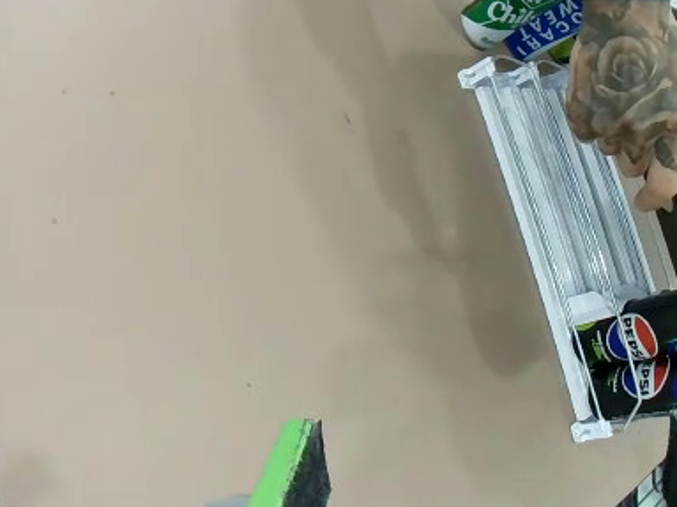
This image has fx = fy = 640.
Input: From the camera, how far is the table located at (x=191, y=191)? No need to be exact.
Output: Roughly 41 cm from the viewpoint.
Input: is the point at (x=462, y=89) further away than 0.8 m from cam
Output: No.
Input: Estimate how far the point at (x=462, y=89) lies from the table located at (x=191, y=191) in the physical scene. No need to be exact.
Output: About 31 cm.
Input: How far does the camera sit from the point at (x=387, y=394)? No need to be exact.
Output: Estimated at 46 cm.
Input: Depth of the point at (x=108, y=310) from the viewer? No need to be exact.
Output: 36 cm, roughly.
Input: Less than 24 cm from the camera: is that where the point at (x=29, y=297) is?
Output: No.
